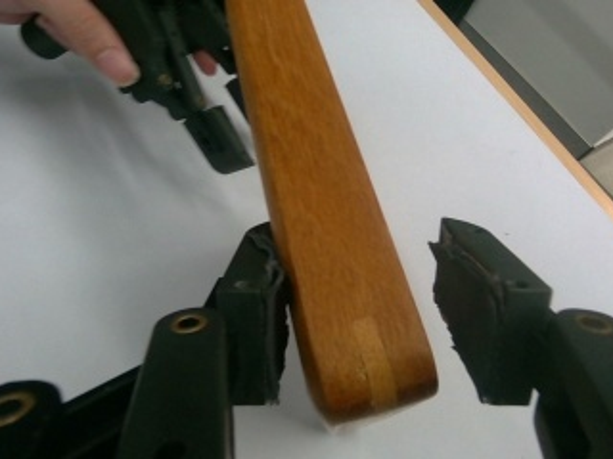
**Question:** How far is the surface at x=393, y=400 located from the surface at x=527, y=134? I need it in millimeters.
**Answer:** 403 millimeters

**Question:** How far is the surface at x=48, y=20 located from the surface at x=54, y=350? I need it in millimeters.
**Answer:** 160 millimeters

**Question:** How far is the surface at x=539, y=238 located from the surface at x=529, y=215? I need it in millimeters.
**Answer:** 23 millimeters

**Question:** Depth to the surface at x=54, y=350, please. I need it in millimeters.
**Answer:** 204 millimeters

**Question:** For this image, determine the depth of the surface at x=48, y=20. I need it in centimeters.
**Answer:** 20.8 centimeters

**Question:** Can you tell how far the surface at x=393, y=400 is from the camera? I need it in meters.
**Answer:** 0.079 meters

